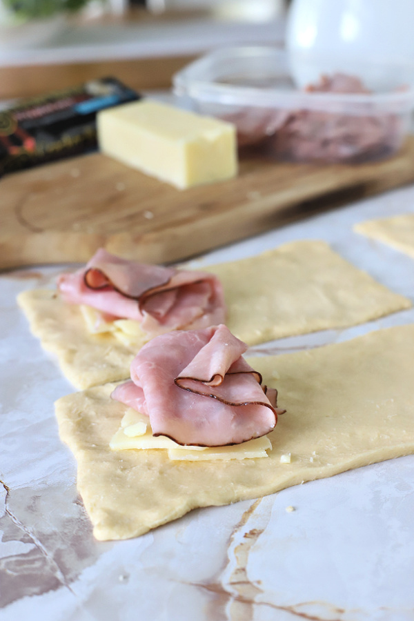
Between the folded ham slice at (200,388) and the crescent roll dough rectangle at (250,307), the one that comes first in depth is the folded ham slice.
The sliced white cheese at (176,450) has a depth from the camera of 0.360 metres.
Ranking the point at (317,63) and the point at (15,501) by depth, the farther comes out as the point at (317,63).
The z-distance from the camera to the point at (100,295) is 0.440 metres.
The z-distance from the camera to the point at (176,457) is 0.359 metres.
